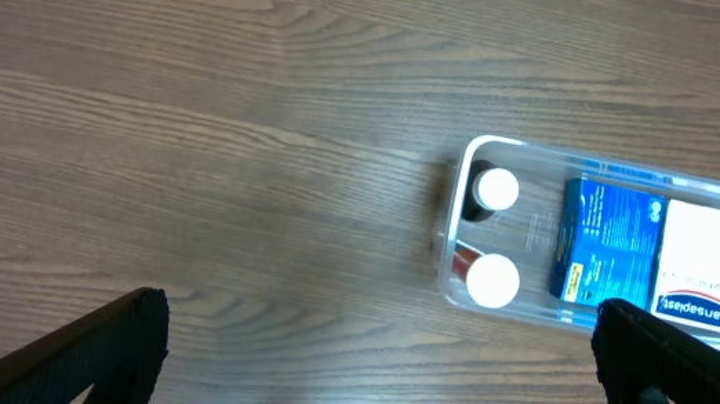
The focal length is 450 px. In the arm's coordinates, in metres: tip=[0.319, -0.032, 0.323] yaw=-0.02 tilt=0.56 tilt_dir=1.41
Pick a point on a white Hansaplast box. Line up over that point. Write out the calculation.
White Hansaplast box: at (704, 246)
Going straight down, the gripper lands at: (346, 227)
Offset right in the image ≈ 0.324 m
Offset up in the image ≈ -0.014 m
Image right, in the arm's axes = (cos(yaw), sin(yaw)) = (cos(-0.02), sin(-0.02)) = (1.000, -0.020)
Image up, in the arm's axes = (-sin(yaw), cos(yaw)) = (0.020, 1.000)
Move = offset right * image right + offset up * image up = 0.324 * (1.000, -0.020) + (-0.014) * (0.020, 1.000) = (0.324, -0.020) m
New position = tip + move = (0.319, -0.032) + (0.324, -0.020) = (0.643, -0.052) m
Distance to move = sqrt(0.324^2 + (-0.020)^2) = 0.325 m
Lined up before the move (within 0.02 m)? 0.325 >= 0.02, so no
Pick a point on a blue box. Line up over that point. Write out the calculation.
Blue box: at (613, 217)
Going straight down, the gripper lands at: (346, 227)
Offset right in the image ≈ 0.243 m
Offset up in the image ≈ 0.012 m
Image right, in the arm's axes = (cos(yaw), sin(yaw)) = (cos(-0.02), sin(-0.02)) = (1.000, -0.020)
Image up, in the arm's axes = (-sin(yaw), cos(yaw)) = (0.020, 1.000)
Move = offset right * image right + offset up * image up = 0.243 * (1.000, -0.020) + 0.012 * (0.020, 1.000) = (0.243, 0.007) m
New position = tip + move = (0.319, -0.032) + (0.243, 0.007) = (0.562, -0.025) m
Distance to move = sqrt(0.243^2 + 0.007^2) = 0.243 m
Lined up before the move (within 0.02 m)? 0.243 >= 0.02, so no
